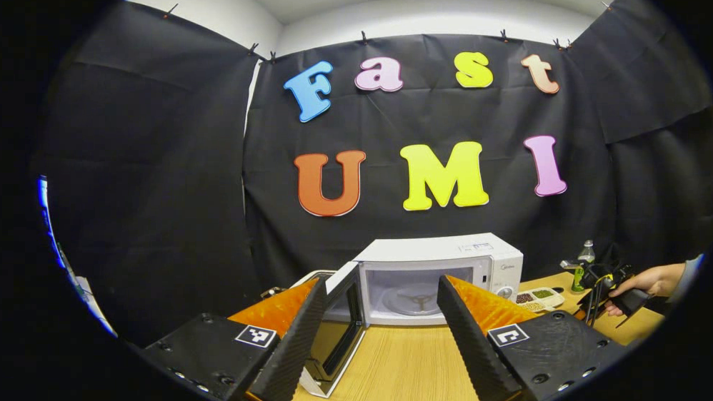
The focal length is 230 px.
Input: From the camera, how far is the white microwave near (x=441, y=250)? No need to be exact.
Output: 54 cm
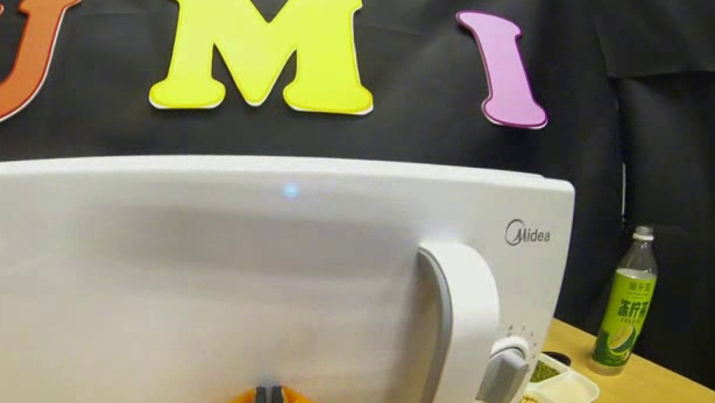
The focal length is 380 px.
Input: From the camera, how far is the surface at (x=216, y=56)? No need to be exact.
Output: 50 cm
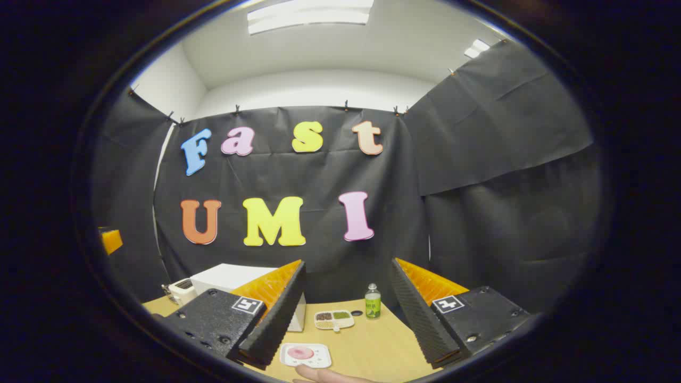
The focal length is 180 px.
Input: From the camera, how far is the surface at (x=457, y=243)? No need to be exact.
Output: 69 cm
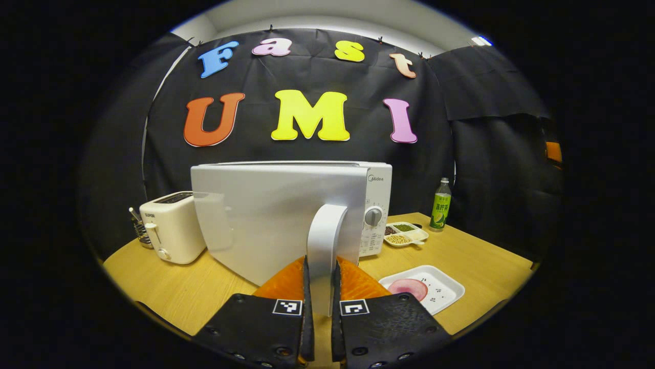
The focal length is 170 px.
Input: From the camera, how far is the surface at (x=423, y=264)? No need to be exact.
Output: 30 cm
